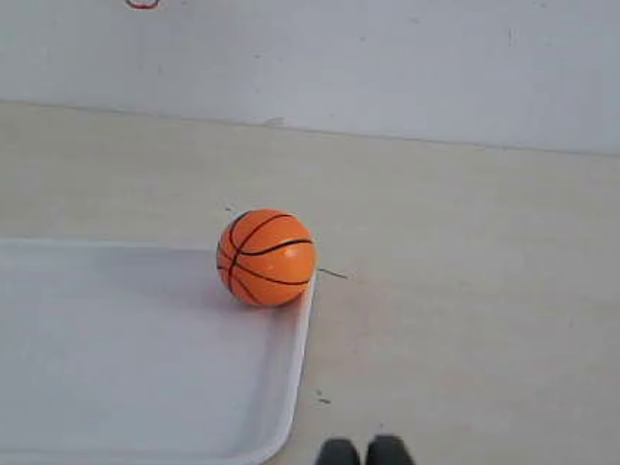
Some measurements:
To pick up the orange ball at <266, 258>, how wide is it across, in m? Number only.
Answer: 0.059
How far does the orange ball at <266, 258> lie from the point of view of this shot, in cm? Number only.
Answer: 41.4
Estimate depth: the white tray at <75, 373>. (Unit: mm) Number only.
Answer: 400
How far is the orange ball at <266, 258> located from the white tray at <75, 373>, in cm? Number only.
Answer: 12.3
